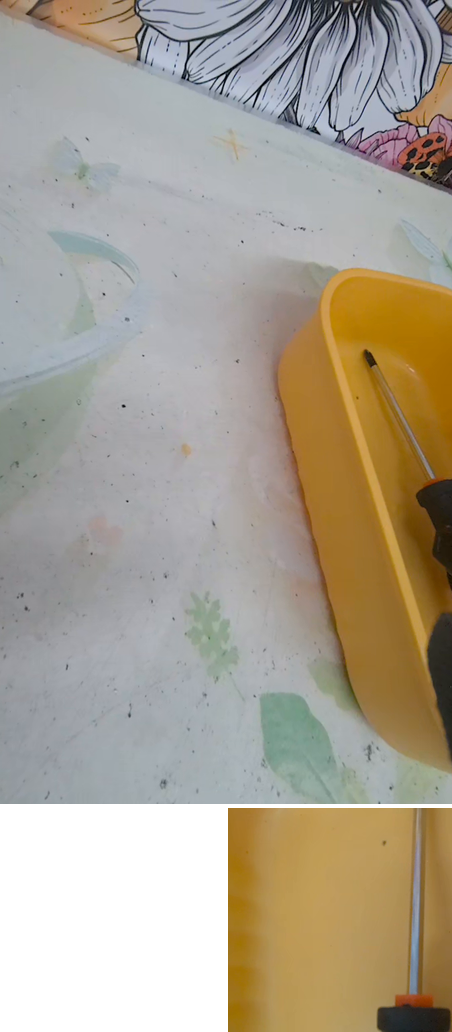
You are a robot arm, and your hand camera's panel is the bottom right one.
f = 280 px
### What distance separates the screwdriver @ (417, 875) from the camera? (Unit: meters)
0.107 m

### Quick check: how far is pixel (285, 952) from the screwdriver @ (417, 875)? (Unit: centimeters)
7.7 cm

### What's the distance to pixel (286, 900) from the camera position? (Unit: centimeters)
15.2 cm

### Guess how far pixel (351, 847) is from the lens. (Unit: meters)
0.136 m

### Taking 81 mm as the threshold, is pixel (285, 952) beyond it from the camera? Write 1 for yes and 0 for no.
1

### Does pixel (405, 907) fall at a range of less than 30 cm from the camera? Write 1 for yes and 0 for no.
1

